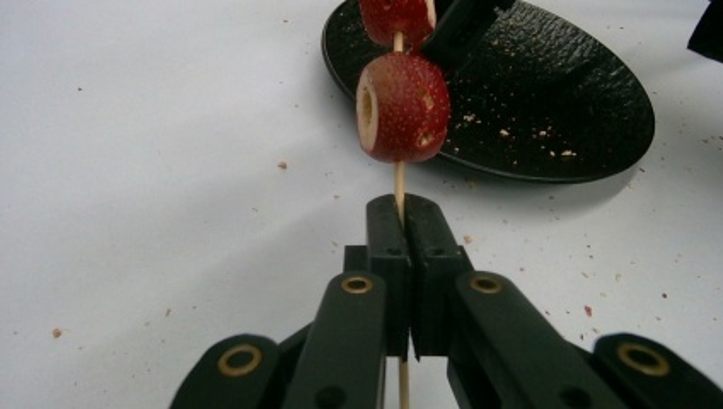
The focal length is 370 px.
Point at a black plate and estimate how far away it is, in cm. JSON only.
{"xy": [553, 120], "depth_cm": 22.4}
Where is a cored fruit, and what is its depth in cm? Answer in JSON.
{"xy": [403, 96], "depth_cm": 8.0}
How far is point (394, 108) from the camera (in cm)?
8.1
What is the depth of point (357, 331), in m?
0.060
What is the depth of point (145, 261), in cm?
14.6
